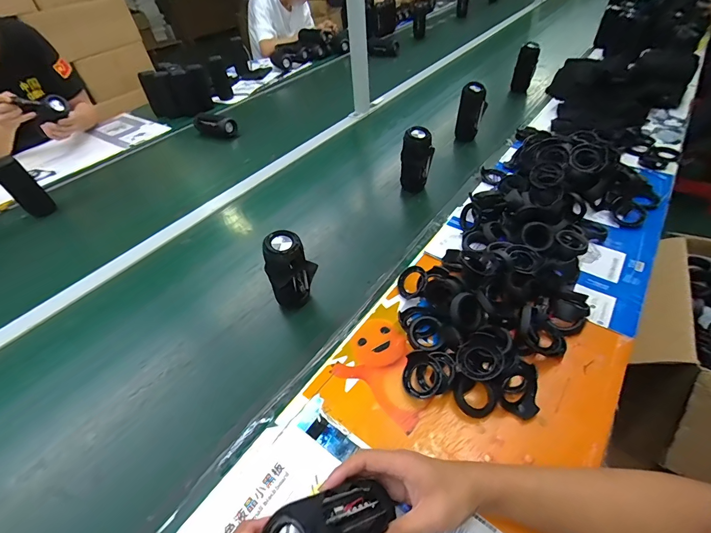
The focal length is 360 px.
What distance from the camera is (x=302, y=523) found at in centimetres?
30.3

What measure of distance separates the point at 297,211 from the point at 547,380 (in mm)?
863

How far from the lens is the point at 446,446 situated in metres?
0.475

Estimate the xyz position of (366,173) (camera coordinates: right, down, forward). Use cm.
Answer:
(4.5, -36.4, 139.5)

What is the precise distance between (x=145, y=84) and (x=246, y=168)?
51.9 cm

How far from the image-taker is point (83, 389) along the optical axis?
2.562 feet

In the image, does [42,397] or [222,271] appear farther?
[222,271]

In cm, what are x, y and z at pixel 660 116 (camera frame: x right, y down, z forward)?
(92.4, -45.5, 108.0)

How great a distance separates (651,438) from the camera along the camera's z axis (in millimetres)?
760

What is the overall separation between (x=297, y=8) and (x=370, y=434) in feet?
8.133

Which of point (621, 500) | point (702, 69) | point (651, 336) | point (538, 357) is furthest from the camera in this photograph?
point (702, 69)

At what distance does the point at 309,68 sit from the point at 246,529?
6.572ft

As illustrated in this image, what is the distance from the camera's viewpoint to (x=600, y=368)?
20.81 inches

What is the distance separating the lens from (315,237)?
82.1 centimetres

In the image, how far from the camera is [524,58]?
1.237 meters

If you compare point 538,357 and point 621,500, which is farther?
point 538,357

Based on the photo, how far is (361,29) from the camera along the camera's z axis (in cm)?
111.5

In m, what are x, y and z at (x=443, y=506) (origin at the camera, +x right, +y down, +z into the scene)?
(0.090, 0.245, 0.364)

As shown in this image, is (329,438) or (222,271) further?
(222,271)

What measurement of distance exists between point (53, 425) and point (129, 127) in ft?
3.682

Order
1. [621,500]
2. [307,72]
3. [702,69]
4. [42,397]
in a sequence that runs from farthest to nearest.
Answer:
1. [307,72]
2. [702,69]
3. [42,397]
4. [621,500]

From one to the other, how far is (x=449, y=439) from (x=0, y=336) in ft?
2.900

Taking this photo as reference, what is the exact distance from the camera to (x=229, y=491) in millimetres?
455
